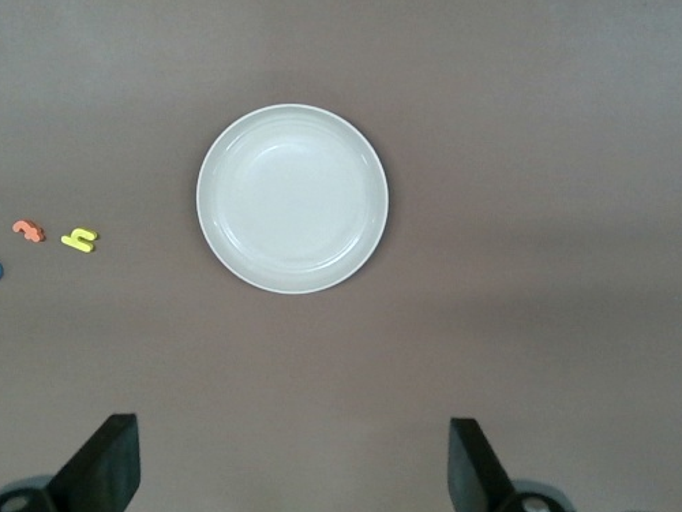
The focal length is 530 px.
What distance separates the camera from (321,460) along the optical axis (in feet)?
2.131

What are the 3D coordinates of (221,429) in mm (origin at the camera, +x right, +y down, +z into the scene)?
(-144, 209, 641)

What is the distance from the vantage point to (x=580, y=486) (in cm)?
65.5

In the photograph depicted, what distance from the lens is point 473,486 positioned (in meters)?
0.123

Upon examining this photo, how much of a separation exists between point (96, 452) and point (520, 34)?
538 mm

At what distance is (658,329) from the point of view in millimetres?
602

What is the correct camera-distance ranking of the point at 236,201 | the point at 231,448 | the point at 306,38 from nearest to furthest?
the point at 306,38 → the point at 236,201 → the point at 231,448

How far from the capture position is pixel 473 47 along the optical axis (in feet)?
1.733

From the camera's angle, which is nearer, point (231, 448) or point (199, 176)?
point (199, 176)

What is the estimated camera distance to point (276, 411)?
2.080 ft

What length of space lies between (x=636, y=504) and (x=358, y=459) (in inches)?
13.65

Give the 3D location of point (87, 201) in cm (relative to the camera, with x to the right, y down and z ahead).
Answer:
(-27.8, -6.0, 57.2)

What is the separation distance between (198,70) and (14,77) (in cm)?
19.6

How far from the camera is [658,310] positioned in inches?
23.48

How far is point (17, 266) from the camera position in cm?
59.2

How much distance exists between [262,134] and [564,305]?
0.382m

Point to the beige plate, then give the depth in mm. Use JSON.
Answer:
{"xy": [293, 198], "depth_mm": 564}

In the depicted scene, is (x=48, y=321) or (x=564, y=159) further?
(x=48, y=321)
